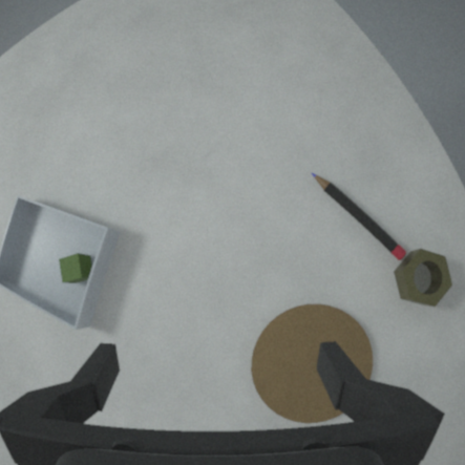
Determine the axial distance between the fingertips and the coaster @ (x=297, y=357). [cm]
12.0
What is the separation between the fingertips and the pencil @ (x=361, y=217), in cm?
18.1
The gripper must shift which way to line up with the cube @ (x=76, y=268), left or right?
left
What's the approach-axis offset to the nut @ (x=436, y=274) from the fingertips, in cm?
11.7
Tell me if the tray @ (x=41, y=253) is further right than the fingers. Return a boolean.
False
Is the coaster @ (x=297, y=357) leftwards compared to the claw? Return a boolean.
False
